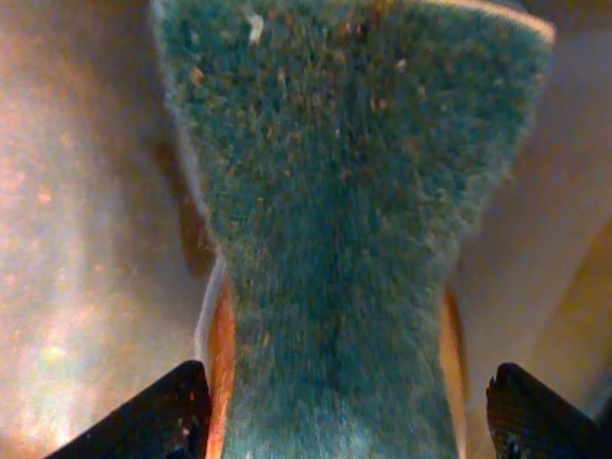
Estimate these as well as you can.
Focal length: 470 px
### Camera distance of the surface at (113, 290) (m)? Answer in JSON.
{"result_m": 0.106}

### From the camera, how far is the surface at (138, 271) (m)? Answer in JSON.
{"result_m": 0.104}

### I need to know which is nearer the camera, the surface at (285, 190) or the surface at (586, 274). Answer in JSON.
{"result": "surface at (285, 190)"}

